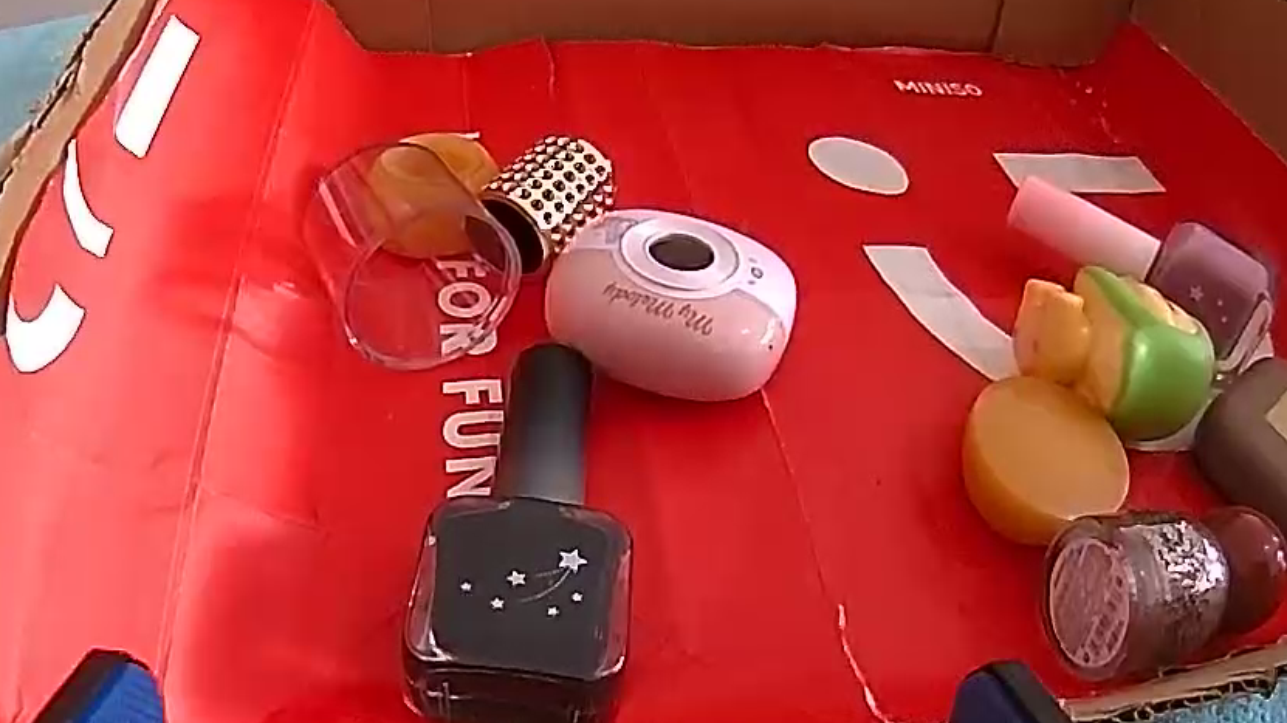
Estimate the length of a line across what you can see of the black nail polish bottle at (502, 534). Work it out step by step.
Physical size: about 3.4 cm
Edge pixels: (424, 527), (631, 547)
Apparent size = sqrt((631 - 424)^2 + (547 - 527)^2) = 208 px
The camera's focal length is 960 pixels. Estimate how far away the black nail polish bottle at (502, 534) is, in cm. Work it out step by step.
Distance from the camera = focal length * physical size / apparent size = 960 * 3.4 / 208 = 15.7 cm
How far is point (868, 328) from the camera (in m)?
0.219
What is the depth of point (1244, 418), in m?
0.178
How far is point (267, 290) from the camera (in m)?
0.204
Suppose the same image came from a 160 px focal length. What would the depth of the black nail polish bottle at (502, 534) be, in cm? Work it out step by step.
Distance from the camera = focal length * physical size / apparent size = 160 * 3.4 / 208 = 2.6 cm
